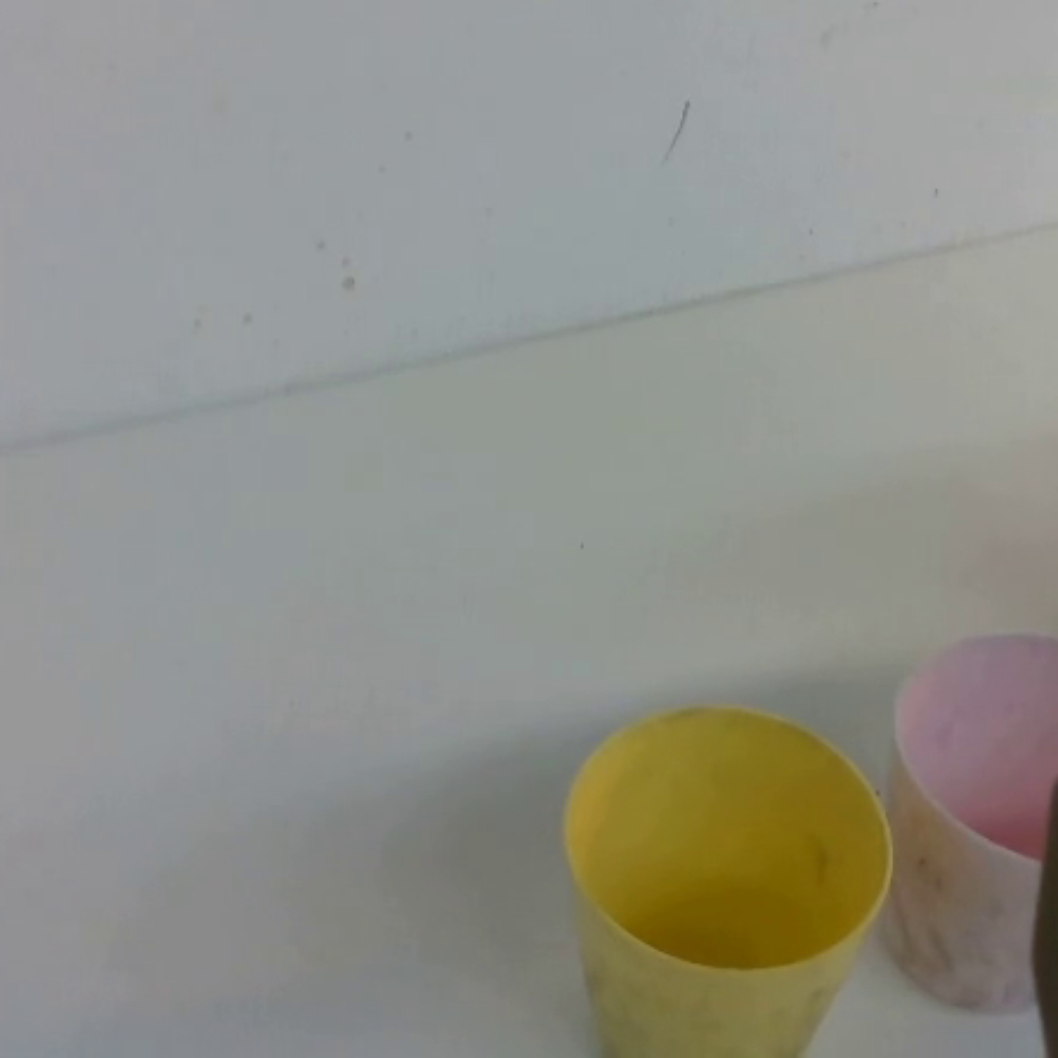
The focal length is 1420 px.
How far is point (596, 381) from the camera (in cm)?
64.3
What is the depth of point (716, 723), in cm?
37.8
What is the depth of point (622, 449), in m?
0.61
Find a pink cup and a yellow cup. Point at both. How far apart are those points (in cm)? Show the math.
Pink cup: pixel (1023, 813), depth ~ 42.5 cm
Yellow cup: pixel (728, 884), depth ~ 41.5 cm
Offset in the image plane ~ 9.0 cm
Depth offset = 42.5 - 41.5 = 1.0 cm
Total distance = sqrt(offset in the image plane**2 + depth offset**2) = sqrt(9.0**2 + 1.0**2) = 9.1 cm
